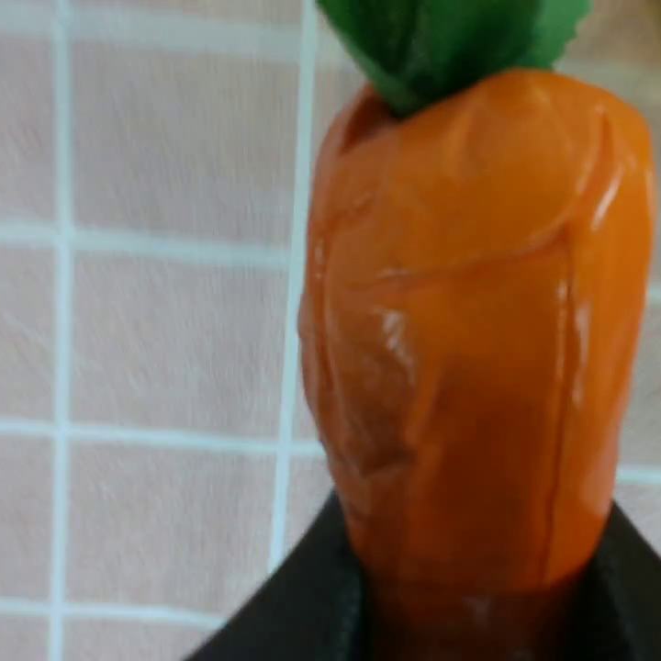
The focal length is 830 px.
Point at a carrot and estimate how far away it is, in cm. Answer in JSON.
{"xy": [481, 212], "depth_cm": 7.1}
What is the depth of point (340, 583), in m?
0.087
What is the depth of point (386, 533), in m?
0.082
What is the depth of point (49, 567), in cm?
16.9
